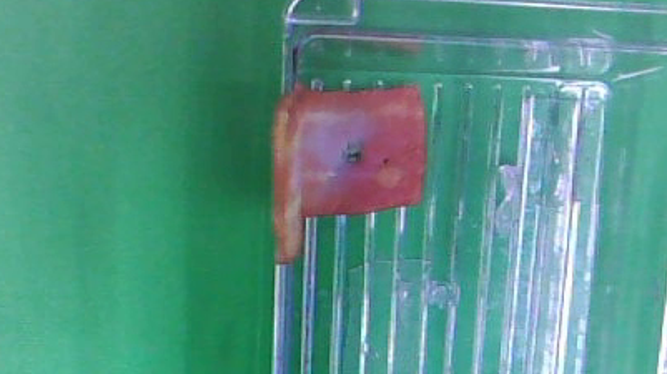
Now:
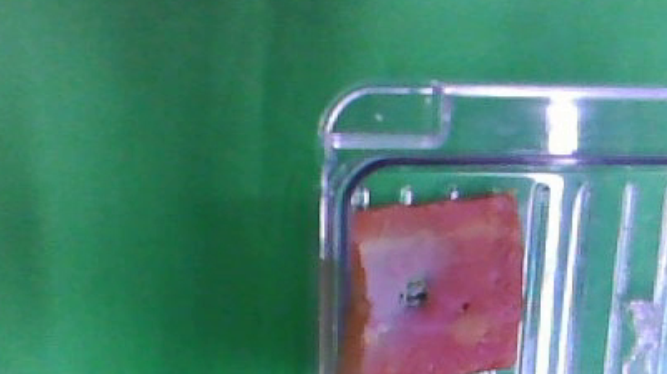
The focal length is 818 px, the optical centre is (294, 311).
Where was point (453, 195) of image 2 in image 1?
[378, 85]
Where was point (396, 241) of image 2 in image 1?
[340, 115]
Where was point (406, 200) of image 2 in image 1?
[347, 87]
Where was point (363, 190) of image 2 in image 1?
[319, 79]
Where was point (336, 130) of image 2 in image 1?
[293, 15]
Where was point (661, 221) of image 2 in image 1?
[520, 112]
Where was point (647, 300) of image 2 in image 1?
[512, 165]
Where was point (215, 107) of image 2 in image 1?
[221, 20]
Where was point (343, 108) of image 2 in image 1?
[297, 2]
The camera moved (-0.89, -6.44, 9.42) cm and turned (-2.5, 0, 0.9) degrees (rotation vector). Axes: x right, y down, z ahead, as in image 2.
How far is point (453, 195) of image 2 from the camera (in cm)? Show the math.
Match in image 1: (378, 85)
Lens distortion: small
Corrected for the turn = (378, 85) rotated by (2.5, 0, -0.9) degrees = (375, 45)
Parallax in y = 45 − 195 = -150 px
Pixels from centre = 45 − 311 = -266 px
Depth = (focal length × move down − pixels from centre × move ahead) / parallax = (818 × (-6.44) − (-266) × 9.42) / (-150) = (-5267.92 − (-2505.72)) / (-150) = -2762.2 / (-150) = 18.4 cm
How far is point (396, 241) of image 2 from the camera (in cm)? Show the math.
Match in image 1: (340, 115)
Lens distortion: small
Corrected for the turn = (340, 115) rotated by (2.5, 0, -0.9) degrees = (337, 76)
Parallax in y = 76 − 241 = -165 px
Pixels from centre = 76 − 311 = -235 px
Depth = (focal length × move down − pixels from centre × move ahead) / parallax = (818 × (-6.44) − (-235) × 9.42) / (-165) = (-5267.92 − (-2213.7)) / (-165) = -3054.22 / (-165) = 18.5 cm
